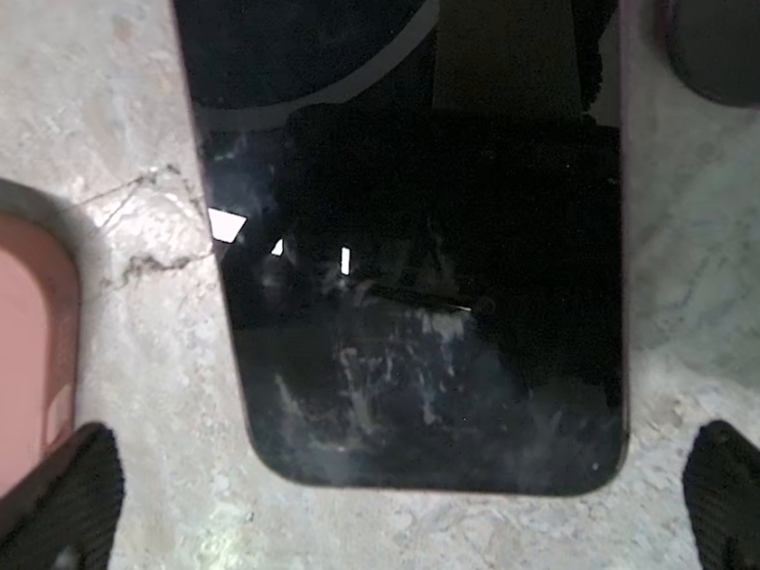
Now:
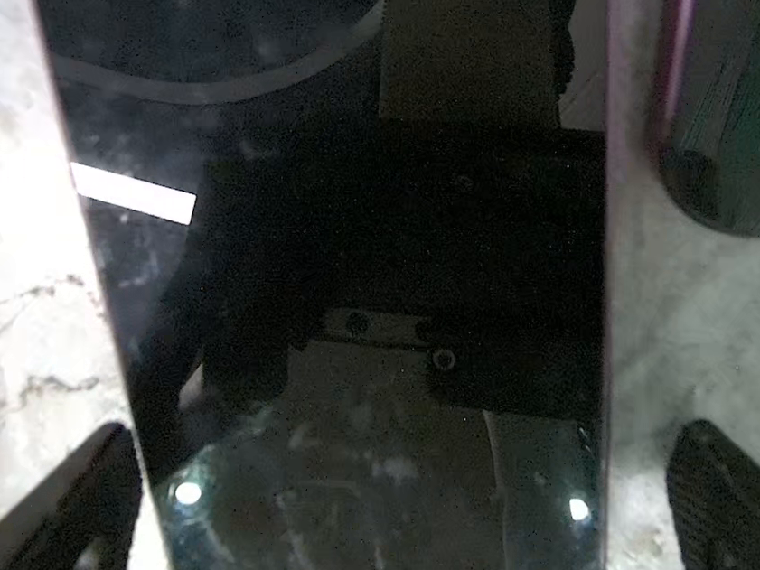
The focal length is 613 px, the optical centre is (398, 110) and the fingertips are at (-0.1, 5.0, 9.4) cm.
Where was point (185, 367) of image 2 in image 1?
[264, 244]
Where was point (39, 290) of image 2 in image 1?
[143, 179]
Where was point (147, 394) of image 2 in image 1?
[234, 259]
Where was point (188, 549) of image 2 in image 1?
[263, 405]
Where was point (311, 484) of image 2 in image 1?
[370, 341]
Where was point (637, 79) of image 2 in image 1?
out of view
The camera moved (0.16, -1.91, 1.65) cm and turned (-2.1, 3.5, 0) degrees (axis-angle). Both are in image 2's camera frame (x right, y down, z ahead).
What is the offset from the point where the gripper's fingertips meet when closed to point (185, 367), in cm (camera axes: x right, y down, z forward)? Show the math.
Same point in image 1: (264, 244)
Lens distortion: small
Without the rotation = (264, 244) rotated by (2.1, -3.5, 0) degrees = (225, 222)
Disparity in y = 222 − 367 = -145 px
Pixels from centre = 222 − 110 = 112 px
Depth = (focal length × move down − pixels from centre × move ahead) / disparity = (613 × (-1.91) − 112 × 1.65) / (-145) = (-1170.83 − 184.8) / (-145) = -1355.63 / (-145) = 9.3 cm
Right of the camera ≈ -3.3 cm
Down from the camera ≈ 3.7 cm
From the fingertips = (right, down, depth) − fingertips = (-3.3, 3.7, 9.3) − (-0.1, 5.0, 9.4) = (-3.2, -1.3, -0.1) cm
Between the fingers? maybe
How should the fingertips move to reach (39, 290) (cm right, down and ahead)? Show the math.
Same point in image 1: (143, 179)
Lens distortion: small
Without the rotation = (143, 179) rotated by (2.1, -3.5, 0) degrees = (99, 158)
Disparity in y = 158 − 290 = -132 px
Pixels from centre = 158 − 110 = 48 px
Depth = (focal length × move down − pixels from centre × move ahead) / disparity = (613 × (-1.91) − 48 × 1.65) / (-132) = (-1170.83 − 79.2) / (-132) = -1250.03 / (-132) = 9.5 cm
Right of the camera ≈ -5.6 cm
Down from the camera ≈ 2.6 cm
From the fingertips = (right, down, depth) − fingertips = (-5.6, 2.6, 9.5) − (-0.1, 5.0, 9.4) = (-5.5, -2.4, 0.1) cm
Between the fingers? no
